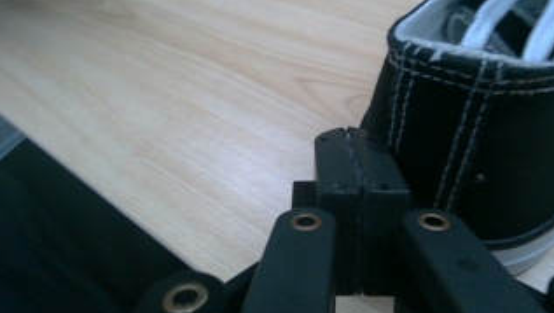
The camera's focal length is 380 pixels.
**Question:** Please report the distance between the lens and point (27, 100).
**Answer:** 23.5 cm.

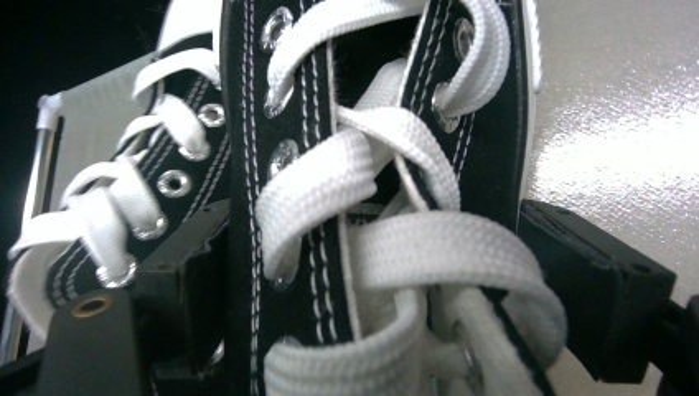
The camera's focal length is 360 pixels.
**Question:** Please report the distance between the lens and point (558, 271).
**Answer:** 7.6 cm.

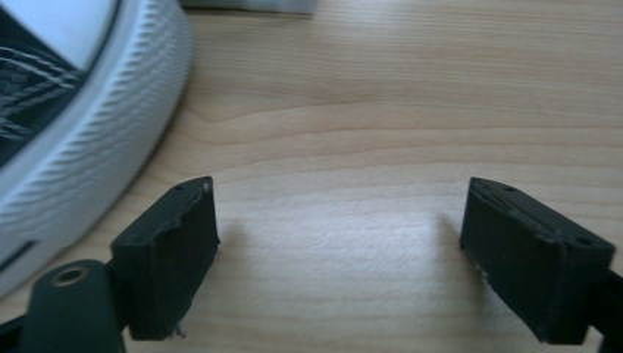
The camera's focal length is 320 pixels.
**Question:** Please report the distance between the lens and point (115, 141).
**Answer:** 10.1 cm.

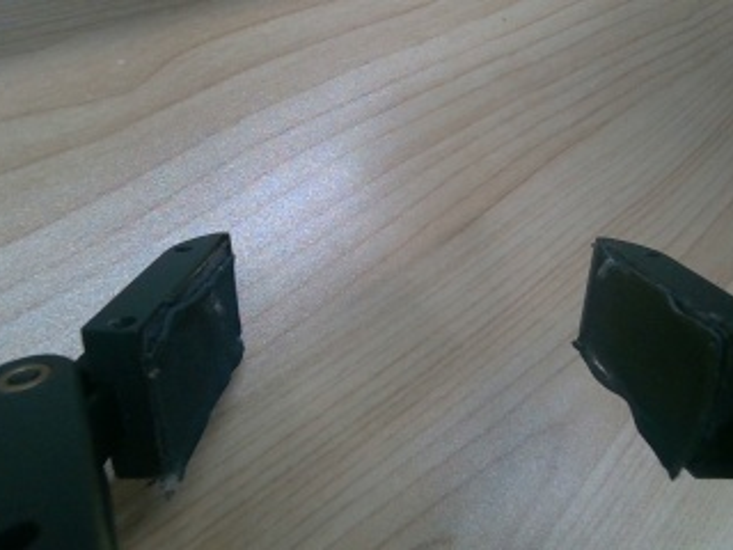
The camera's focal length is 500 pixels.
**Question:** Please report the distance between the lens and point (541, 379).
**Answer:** 12.4 cm.

